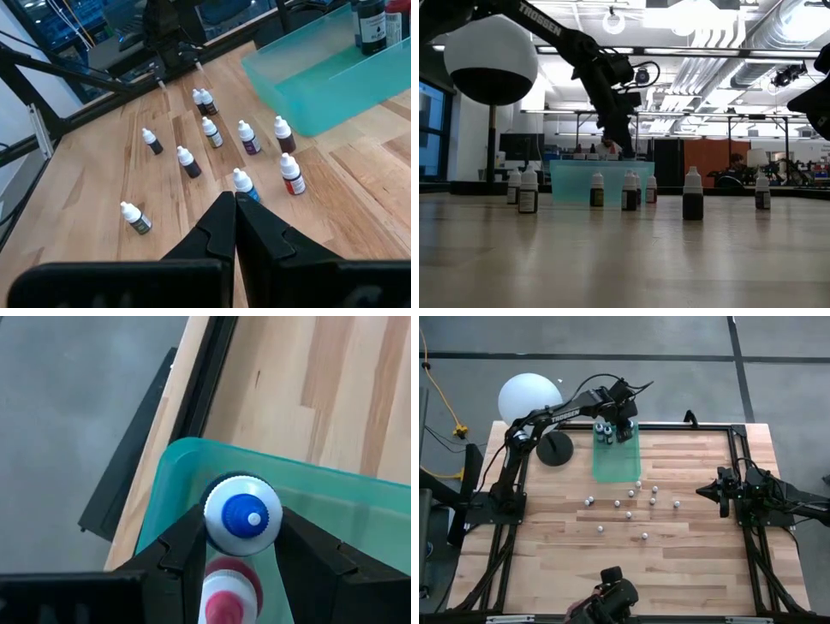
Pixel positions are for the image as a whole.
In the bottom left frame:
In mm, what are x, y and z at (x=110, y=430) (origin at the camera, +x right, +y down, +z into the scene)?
(-383, -162, 1152)

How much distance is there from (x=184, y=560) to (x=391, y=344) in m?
0.257

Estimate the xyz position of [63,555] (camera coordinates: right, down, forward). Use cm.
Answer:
(-54.7, 32.8, 108.9)

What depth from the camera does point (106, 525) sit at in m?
0.580

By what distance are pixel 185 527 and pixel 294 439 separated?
16.1 cm

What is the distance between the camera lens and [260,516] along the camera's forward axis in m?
0.086

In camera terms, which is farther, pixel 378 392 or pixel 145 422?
pixel 145 422

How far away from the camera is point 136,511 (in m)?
0.224

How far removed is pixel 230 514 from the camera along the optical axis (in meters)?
0.090

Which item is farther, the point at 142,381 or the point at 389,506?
the point at 142,381

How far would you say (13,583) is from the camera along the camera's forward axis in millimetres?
35

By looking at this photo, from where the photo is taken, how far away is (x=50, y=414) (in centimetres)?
120.3

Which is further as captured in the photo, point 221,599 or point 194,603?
point 221,599

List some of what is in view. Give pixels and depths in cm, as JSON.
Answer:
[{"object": "red-topped bottle", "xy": [227, 591], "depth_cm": 11.3}]

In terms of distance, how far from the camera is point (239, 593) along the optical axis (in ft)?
0.374

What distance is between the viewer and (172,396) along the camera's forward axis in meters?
0.235

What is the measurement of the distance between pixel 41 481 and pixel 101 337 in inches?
26.10

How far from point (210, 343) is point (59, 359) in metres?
1.261
